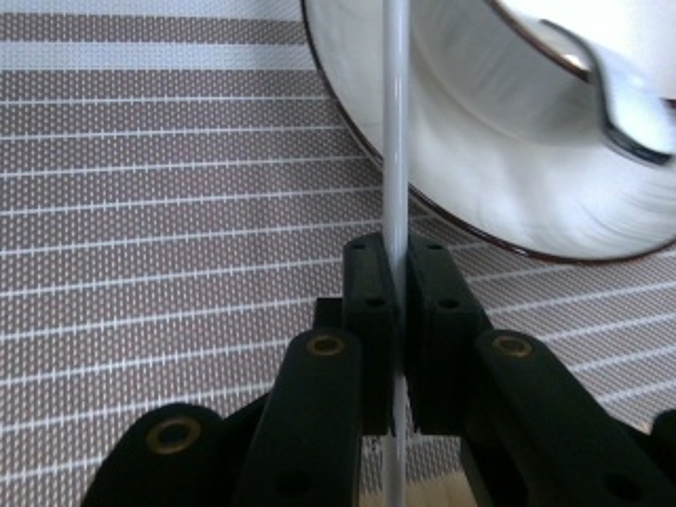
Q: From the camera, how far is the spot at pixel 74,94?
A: 0.157 m.
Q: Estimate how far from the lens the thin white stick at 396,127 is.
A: 0.097 m.
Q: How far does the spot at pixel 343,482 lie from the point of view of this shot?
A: 0.047 m.
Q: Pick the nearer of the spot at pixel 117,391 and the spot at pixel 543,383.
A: The spot at pixel 543,383.
